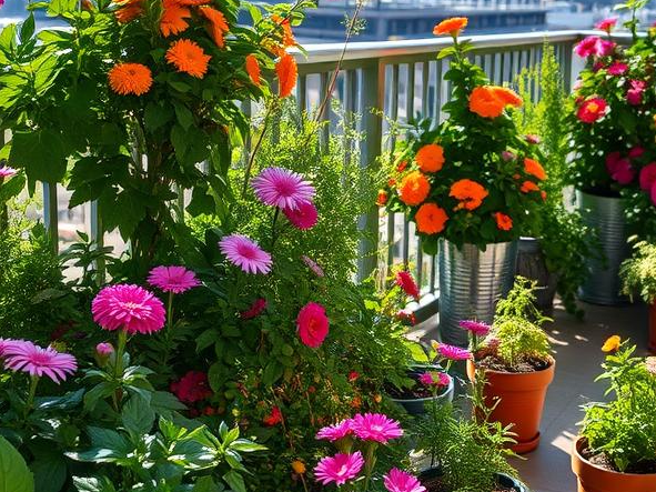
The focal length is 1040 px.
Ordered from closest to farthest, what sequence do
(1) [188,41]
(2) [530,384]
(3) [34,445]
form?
(3) [34,445]
(1) [188,41]
(2) [530,384]

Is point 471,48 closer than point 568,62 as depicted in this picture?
Yes

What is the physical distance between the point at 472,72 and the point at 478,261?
66cm

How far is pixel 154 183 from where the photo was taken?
210cm

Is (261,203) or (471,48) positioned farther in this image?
(471,48)

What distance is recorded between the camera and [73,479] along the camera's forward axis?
1518mm

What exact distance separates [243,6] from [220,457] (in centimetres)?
102

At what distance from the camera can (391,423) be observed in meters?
1.83

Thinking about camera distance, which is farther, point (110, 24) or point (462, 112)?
point (462, 112)

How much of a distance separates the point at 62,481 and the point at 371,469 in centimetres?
56

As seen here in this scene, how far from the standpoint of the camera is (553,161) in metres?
4.23

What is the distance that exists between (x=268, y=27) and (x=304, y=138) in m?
0.25

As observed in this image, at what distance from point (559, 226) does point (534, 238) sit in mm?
121

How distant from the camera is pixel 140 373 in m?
1.66

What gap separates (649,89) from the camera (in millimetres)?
4174

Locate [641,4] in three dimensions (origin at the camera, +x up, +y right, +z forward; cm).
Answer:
(101, 131, 422)

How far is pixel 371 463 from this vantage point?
188 centimetres

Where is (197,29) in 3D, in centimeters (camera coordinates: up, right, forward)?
(42, -25, 201)

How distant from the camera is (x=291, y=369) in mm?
1993

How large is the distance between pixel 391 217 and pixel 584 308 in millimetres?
1053

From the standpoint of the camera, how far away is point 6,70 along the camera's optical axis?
6.71 feet

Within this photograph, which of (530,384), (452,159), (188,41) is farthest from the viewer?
(452,159)

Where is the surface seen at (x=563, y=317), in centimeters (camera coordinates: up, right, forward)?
(-29, 96, 421)
